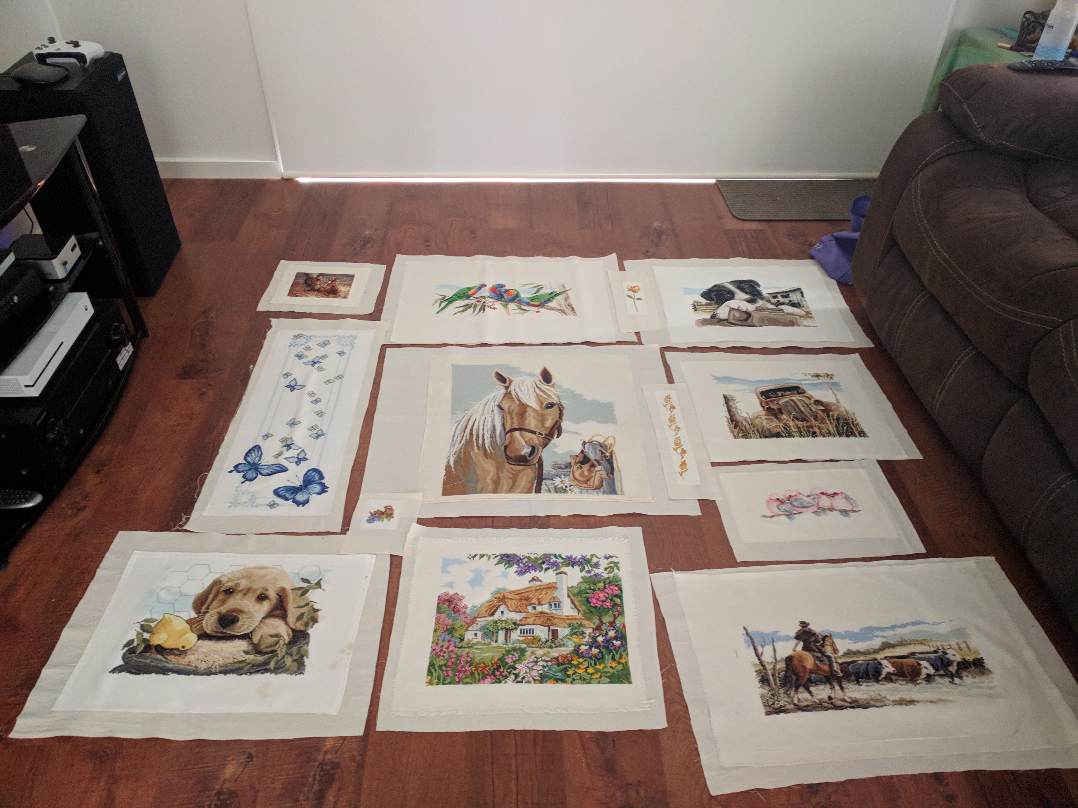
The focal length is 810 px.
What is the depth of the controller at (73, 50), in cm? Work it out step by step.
Opposite edges: (35, 48), (104, 55)
Real size ~ 17.5 cm
Size in the image = sqrt((104 - 35)**2 + (55 - 48)**2) = 69 px
Distance from the camera = focal length * real size / size in the image = 810 * 17.5 / 69 = 205.4 cm
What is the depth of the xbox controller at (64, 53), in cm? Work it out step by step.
Opposite edges: (35, 48), (103, 56)
Real size ~ 17.4 cm
Size in the image = sqrt((103 - 35)**2 + (56 - 48)**2) = 68 px
Distance from the camera = focal length * real size / size in the image = 810 * 17.4 / 68 = 207.3 cm
